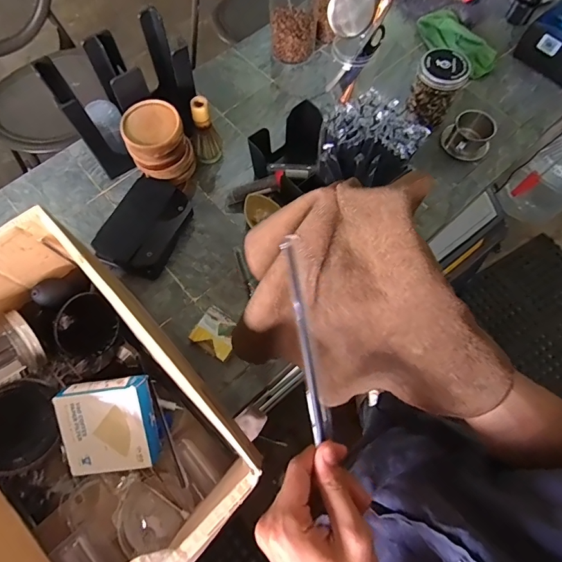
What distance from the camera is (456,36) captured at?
89.7 cm

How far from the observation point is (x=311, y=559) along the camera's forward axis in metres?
0.272

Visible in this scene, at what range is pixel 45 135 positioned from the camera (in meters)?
1.033

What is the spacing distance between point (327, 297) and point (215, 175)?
1.593ft

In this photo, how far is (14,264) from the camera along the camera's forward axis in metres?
0.495

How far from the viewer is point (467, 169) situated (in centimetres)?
81.4

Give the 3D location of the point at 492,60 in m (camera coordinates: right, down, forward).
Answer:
(0.470, -0.496, 0.876)

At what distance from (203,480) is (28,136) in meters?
1.024

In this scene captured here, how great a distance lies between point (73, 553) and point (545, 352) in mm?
1801

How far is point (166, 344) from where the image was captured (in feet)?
1.363

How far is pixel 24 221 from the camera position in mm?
458

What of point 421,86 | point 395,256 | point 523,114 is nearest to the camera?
point 395,256

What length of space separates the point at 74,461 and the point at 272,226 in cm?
40.9

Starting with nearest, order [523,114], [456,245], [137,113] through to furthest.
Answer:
[137,113] < [523,114] < [456,245]

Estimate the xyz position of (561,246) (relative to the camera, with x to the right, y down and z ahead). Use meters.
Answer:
(1.294, -0.165, 1.877)

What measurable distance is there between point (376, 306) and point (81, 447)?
1.391 feet

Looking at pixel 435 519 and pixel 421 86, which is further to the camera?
pixel 421 86

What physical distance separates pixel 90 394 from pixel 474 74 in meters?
0.996

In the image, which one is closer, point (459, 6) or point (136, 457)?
point (136, 457)

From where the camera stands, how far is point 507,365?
1.229 ft

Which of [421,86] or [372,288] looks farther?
[421,86]

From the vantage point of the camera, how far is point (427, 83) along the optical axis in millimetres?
726

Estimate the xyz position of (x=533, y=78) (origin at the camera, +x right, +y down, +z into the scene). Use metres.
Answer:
(0.580, -0.471, 0.910)
